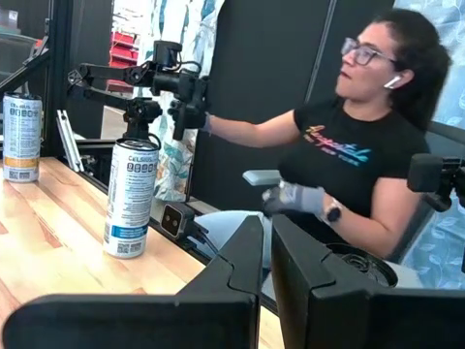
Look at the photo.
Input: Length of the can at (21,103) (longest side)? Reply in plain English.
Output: About 0.157 meters.
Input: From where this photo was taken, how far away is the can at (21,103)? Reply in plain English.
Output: Roughly 0.536 meters.
